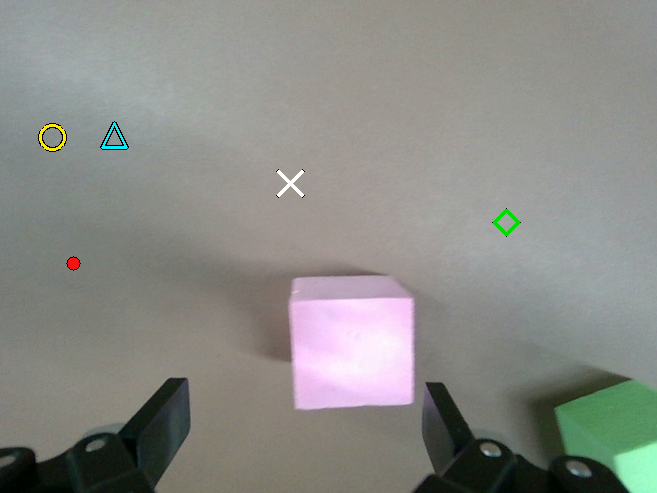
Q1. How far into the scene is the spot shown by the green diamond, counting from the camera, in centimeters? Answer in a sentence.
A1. In camera coordinates, the spot shown by the green diamond has a depth of 26.0 cm.

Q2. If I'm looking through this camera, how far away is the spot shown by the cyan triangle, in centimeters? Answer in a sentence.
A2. Measured from the camera, the spot shown by the cyan triangle is 24.3 cm away.

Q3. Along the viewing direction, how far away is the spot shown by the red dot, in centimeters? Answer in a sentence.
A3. The distance between the lens and the spot shown by the red dot is 25.2 cm.

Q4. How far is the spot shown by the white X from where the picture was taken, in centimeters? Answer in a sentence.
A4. From where the picture was taken, the spot shown by the white X is about 25.1 cm away.

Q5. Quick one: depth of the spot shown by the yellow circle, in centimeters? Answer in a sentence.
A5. The spot shown by the yellow circle lies at roughly 24.1 cm from the camera.

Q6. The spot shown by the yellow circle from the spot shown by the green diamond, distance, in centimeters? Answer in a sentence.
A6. From the spot shown by the yellow circle to the spot shown by the green diamond it is 29.0 cm.

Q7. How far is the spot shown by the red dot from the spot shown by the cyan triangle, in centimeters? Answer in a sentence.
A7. Measured point to point, the spot shown by the red dot and the spot shown by the cyan triangle are 8.6 cm apart.

